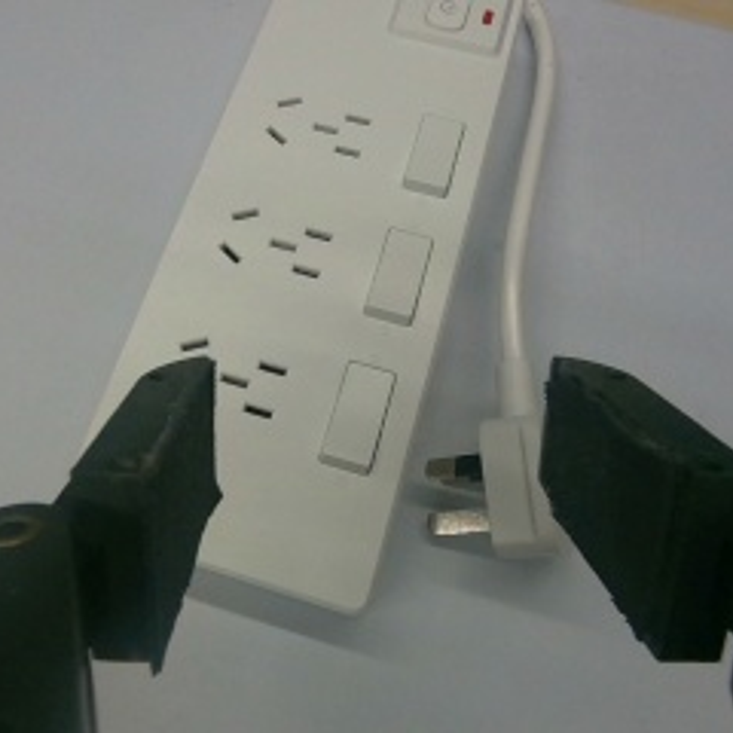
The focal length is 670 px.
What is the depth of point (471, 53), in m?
0.22
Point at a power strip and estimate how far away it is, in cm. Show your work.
Location: (300, 288)
Edges: (173, 233), (443, 310)
Size in the image = √((443 - 173)² + (310 - 233)²) = 281 px
Physical size ≈ 8.3 cm
Depth = focal length × physical size / size in the image = 670 × 8.3 / 281 = 19.8 cm
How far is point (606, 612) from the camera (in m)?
0.19
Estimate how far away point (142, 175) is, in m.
0.23
